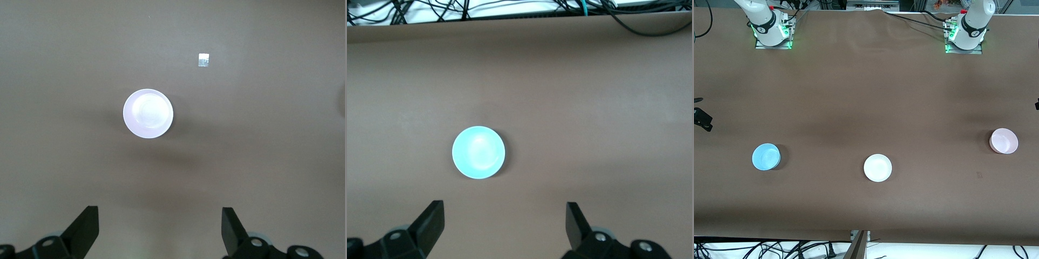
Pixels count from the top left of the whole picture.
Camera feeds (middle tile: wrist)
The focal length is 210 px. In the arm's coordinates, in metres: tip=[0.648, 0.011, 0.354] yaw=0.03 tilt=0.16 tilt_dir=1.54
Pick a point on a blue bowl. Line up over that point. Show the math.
Blue bowl: at (478, 153)
Spot straight below the gripper: (514, 161)
Error right in the picture: about -0.088 m
Error up in the picture: about 0.023 m
Picture right, in the arm's axes = (cos(yaw), sin(yaw)) = (cos(0.03), sin(0.03)) = (1.000, 0.030)
Picture up, in the arm's axes = (-sin(yaw), cos(yaw)) = (-0.030, 1.000)
Move = error right * picture right + error up * picture up = -0.088 * (1.000, 0.030) + 0.023 * (-0.030, 1.000) = (-0.089, 0.020) m
Goal = tip + move = (0.648, 0.011) + (-0.089, 0.020) = (0.559, 0.031) m
Distance to move = sqrt((-0.089)^2 + 0.020^2) = 0.091 m
Lined up to begin with (within 0.02 m)? 0.091 >= 0.02, so no
